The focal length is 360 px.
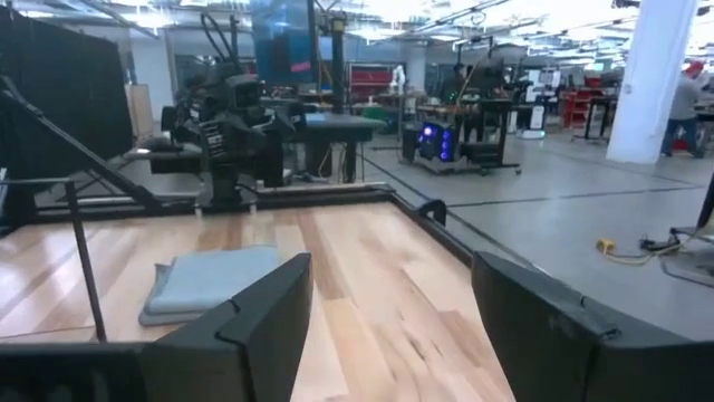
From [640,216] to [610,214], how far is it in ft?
0.849

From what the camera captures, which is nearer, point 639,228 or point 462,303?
point 462,303

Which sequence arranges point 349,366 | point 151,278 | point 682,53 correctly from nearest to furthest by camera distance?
point 349,366, point 151,278, point 682,53

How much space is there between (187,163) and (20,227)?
1.389ft

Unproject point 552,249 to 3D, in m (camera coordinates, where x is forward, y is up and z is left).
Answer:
(2.685, -0.345, -1.451)

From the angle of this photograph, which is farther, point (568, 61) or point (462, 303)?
point (568, 61)

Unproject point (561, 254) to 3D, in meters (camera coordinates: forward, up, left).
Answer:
(2.624, -0.370, -1.484)

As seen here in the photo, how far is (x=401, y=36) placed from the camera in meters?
5.285

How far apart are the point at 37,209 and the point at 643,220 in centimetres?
409.9

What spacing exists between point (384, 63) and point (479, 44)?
1425 millimetres

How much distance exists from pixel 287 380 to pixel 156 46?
5581mm

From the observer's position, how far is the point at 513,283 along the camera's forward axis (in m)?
0.082

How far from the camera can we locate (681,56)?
4.321m

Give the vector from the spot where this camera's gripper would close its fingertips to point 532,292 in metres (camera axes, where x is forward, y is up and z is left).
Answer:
(-0.033, 0.000, -0.026)

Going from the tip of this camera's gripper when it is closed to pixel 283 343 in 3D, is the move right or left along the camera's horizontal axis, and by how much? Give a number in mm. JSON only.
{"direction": "left", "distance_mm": 26}

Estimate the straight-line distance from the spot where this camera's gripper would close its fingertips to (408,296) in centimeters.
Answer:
37.3

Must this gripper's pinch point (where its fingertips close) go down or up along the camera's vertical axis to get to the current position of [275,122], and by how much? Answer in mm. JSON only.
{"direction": "up", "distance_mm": 156}

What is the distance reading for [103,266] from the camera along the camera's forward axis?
1.720 ft

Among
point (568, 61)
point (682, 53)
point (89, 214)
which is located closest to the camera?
point (89, 214)

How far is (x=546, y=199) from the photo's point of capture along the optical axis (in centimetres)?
388.8

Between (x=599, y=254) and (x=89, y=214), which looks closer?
(x=89, y=214)

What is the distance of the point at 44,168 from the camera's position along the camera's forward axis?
0.666 metres

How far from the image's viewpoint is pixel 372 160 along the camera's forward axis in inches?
220.11

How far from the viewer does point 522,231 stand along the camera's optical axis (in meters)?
3.003

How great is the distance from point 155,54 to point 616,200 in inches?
225.56

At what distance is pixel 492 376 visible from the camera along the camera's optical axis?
33.4cm

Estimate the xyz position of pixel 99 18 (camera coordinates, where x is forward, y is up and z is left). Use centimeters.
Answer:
(440.0, 226.4, 316.4)
